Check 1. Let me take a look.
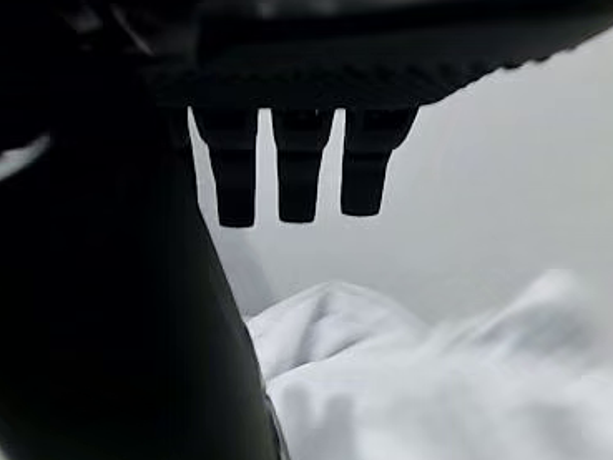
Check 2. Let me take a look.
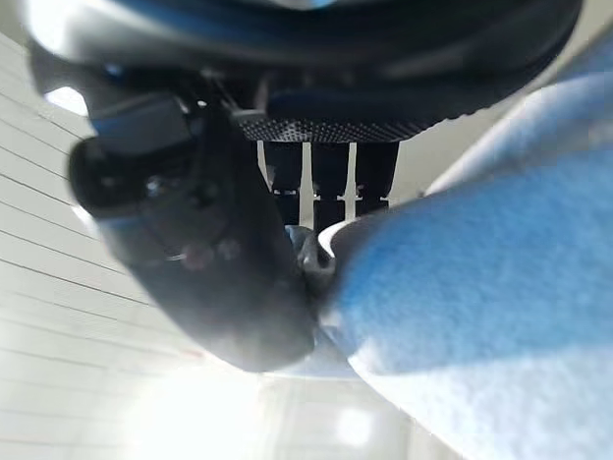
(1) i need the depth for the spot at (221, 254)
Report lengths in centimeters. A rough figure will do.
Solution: roughly 6 centimetres
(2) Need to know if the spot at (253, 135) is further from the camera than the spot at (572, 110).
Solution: yes
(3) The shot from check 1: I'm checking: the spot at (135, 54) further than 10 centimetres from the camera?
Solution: no
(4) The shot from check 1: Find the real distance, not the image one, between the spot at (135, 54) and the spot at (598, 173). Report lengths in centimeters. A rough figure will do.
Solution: roughly 43 centimetres
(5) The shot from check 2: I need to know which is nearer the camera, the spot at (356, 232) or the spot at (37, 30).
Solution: the spot at (37, 30)
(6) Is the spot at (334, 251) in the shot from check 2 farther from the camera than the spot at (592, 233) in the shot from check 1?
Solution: no
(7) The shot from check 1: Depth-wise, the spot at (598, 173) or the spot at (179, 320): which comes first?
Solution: the spot at (179, 320)
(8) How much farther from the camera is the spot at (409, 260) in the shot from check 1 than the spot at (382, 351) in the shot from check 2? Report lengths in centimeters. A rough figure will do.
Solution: 41 centimetres
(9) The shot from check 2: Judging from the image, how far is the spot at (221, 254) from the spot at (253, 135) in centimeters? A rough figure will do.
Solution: roughly 4 centimetres
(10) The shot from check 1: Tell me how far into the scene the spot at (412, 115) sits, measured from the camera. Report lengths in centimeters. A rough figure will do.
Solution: roughly 11 centimetres
